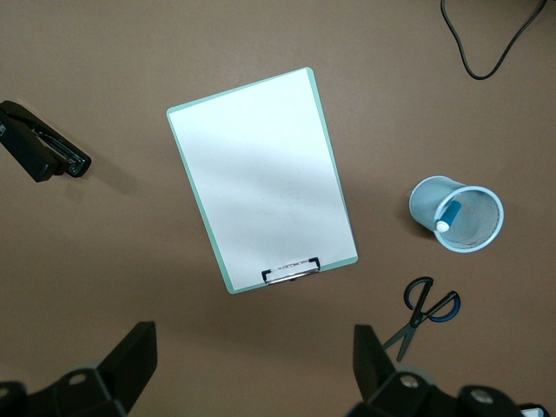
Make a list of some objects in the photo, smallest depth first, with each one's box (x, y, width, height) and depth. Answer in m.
1. blue marker: [435, 201, 26, 32], 0.415 m
2. black stapler: [0, 101, 91, 81], 0.437 m
3. blue mesh pen cup: [409, 175, 95, 78], 0.497 m
4. teal clipboard: [167, 68, 190, 226], 0.514 m

